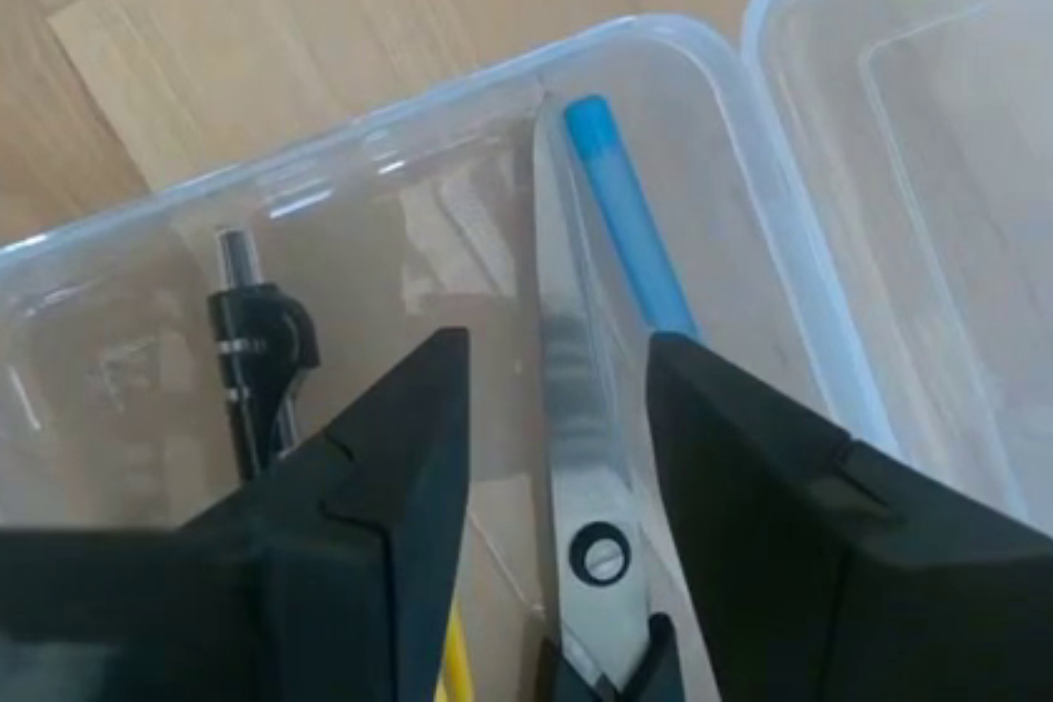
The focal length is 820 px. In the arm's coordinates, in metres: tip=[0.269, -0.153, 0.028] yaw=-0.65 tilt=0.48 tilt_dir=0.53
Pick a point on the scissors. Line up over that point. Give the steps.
Scissors: pixel (585, 457)
Going straight down, the gripper lands at: (502, 371)
Error right in the picture ~ 0.015 m
Error up in the picture ~ -0.016 m
Picture right, in the arm's axes = (cos(yaw), sin(yaw)) = (cos(-0.65), sin(-0.65)) = (0.796, -0.605)
Picture up, in the arm's axes = (-sin(yaw), cos(yaw)) = (0.605, 0.796)
Move = error right * picture right + error up * picture up = 0.015 * (0.796, -0.605) + (-0.016) * (0.605, 0.796) = (0.002, -0.022) m
Goal = tip + move = (0.269, -0.153) + (0.002, -0.022) = (0.271, -0.175) m
Distance to move = sqrt(0.002**2 + (-0.022)**2) = 0.022 m
Lined up to begin with (within 0.02 m)? 0.022 >= 0.02, so no
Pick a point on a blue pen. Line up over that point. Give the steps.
Blue pen: pixel (625, 226)
Going straight down, the gripper lands at: (502, 371)
Error right in the picture ~ 0.022 m
Error up in the picture ~ 0.026 m
Picture right, in the arm's axes = (cos(yaw), sin(yaw)) = (cos(-0.65), sin(-0.65)) = (0.796, -0.605)
Picture up, in the arm's axes = (-sin(yaw), cos(yaw)) = (0.605, 0.796)
Move = error right * picture right + error up * picture up = 0.022 * (0.796, -0.605) + 0.026 * (0.605, 0.796) = (0.033, 0.007) m
Goal = tip + move = (0.269, -0.153) + (0.033, 0.007) = (0.302, -0.146) m
Distance to move = sqrt(0.033**2 + 0.007**2) = 0.034 m
Lined up to begin with (within 0.02 m)? 0.034 >= 0.02, so no
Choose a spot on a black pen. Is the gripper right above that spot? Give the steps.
Black pen: pixel (254, 349)
Going straight down, the gripper lands at: (502, 371)
Error right in the picture ~ -0.043 m
Error up in the picture ~ 0.004 m
Picture right, in the arm's axes = (cos(yaw), sin(yaw)) = (cos(-0.65), sin(-0.65)) = (0.796, -0.605)
Picture up, in the arm's axes = (-sin(yaw), cos(yaw)) = (0.605, 0.796)
Move = error right * picture right + error up * picture up = -0.043 * (0.796, -0.605) + 0.004 * (0.605, 0.796) = (-0.032, 0.029) m
Goal = tip + move = (0.269, -0.153) + (-0.032, 0.029) = (0.237, -0.124) m
Distance to move = sqrt((-0.032)**2 + 0.029**2) = 0.043 m
Lined up (within 0.02 m)? 0.043 >= 0.02, so no
